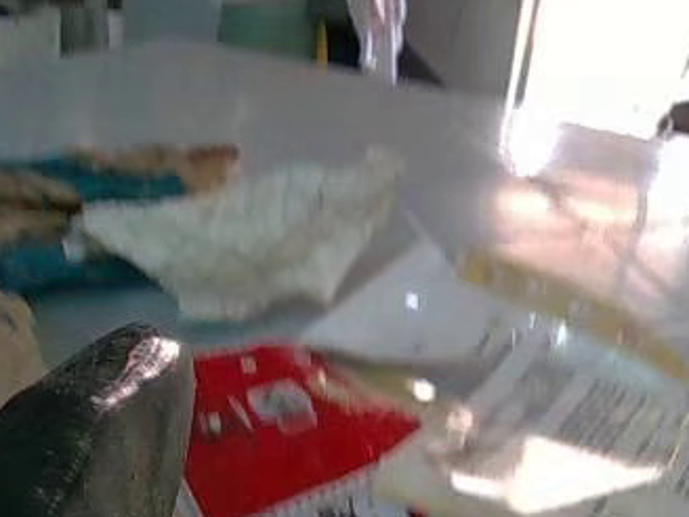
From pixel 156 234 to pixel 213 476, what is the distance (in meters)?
0.130

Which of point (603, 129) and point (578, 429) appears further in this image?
point (603, 129)

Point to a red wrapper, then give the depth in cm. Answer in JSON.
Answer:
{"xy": [269, 433], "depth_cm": 25.3}

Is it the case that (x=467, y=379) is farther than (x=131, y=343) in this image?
Yes

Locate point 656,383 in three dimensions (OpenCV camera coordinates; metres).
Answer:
(0.113, 0.045, 0.300)

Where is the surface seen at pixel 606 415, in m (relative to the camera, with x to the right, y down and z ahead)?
(0.086, 0.052, 0.275)

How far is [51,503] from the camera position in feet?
0.207

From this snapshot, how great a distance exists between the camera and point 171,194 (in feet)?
1.374

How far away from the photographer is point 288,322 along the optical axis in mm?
352

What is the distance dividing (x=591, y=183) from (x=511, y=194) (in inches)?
3.08

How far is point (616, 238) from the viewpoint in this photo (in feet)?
1.662

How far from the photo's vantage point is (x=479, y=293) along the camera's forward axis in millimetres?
355

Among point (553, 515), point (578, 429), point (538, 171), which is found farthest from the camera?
point (538, 171)

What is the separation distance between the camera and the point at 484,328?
13.13 inches

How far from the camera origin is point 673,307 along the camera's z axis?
418 mm

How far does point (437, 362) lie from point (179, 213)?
4.84 inches

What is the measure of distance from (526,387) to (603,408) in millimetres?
27

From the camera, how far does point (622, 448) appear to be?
0.255 m
